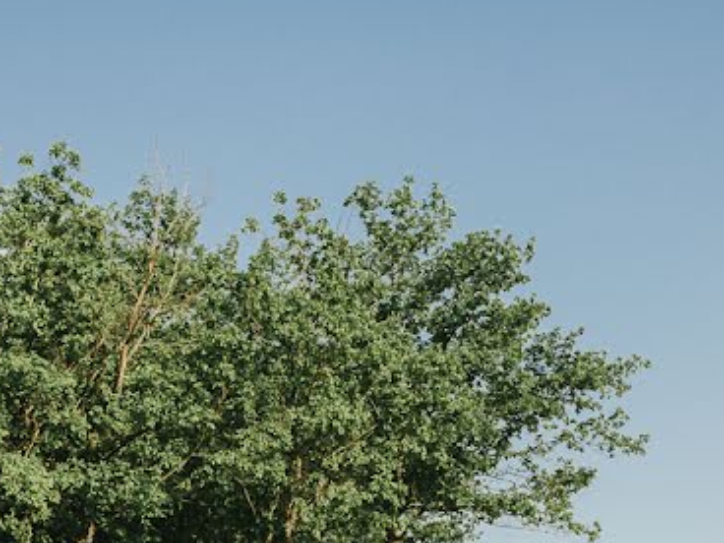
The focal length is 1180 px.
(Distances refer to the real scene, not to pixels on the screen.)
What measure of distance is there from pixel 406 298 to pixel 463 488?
7436 mm

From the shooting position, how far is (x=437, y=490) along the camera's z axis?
1651 inches

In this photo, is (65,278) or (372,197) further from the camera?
(372,197)

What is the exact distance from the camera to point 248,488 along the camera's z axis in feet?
129

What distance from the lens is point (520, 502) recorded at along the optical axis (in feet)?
141

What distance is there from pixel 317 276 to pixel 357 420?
278 inches

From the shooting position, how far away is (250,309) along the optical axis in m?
38.6

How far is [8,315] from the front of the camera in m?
34.9

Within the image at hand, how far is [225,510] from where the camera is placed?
41.7 meters

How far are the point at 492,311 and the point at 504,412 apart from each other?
13.0ft

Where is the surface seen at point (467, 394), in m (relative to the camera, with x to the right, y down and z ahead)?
(3.63, 4.24, 40.17)

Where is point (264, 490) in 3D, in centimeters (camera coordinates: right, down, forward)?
(-311, 714, 3851)

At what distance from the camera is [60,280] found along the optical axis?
3645cm

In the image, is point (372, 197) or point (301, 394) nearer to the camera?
point (301, 394)

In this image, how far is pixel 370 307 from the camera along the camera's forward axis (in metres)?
40.7

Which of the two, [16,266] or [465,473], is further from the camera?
[465,473]

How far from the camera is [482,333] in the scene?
43.9 meters

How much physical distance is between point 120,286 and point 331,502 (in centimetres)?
1035

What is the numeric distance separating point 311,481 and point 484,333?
31.3ft

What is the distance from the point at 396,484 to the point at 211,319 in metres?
8.79

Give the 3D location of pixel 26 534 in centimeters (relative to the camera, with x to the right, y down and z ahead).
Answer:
(-971, 773, 3552)
